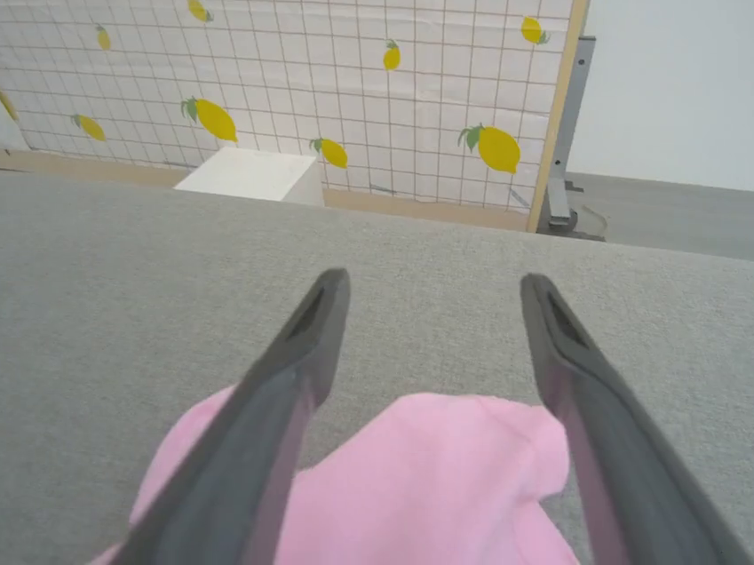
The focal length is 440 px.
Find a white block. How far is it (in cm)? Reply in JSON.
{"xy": [242, 172], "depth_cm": 88.8}
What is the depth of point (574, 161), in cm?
100.4
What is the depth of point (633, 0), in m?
0.788
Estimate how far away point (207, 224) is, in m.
0.368
